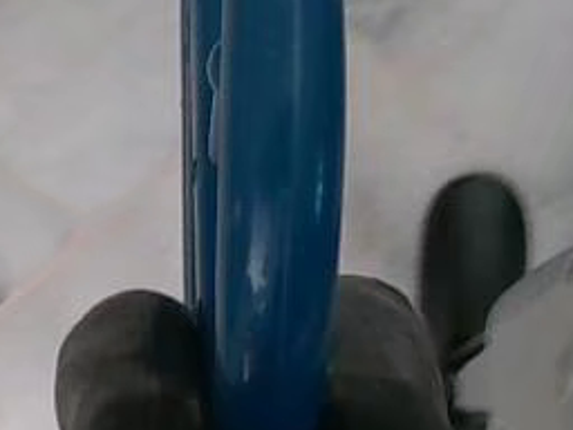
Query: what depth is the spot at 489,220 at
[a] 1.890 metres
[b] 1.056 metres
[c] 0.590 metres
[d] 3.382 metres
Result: [c]
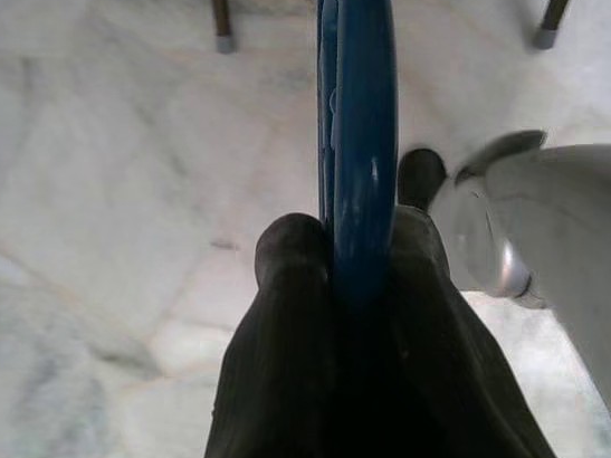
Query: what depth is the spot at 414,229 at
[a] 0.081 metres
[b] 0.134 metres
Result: [a]
